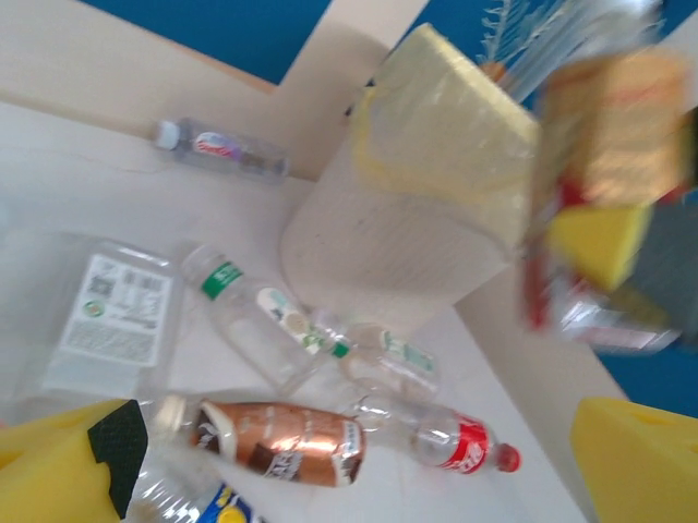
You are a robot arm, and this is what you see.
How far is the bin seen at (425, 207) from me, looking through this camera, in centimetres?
38.6
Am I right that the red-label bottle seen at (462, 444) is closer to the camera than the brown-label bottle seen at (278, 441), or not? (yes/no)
no
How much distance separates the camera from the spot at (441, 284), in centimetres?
45.1
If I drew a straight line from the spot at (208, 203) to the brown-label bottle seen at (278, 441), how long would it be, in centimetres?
31.5
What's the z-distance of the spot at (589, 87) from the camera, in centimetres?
20.4
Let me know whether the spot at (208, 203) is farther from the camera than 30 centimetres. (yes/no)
yes
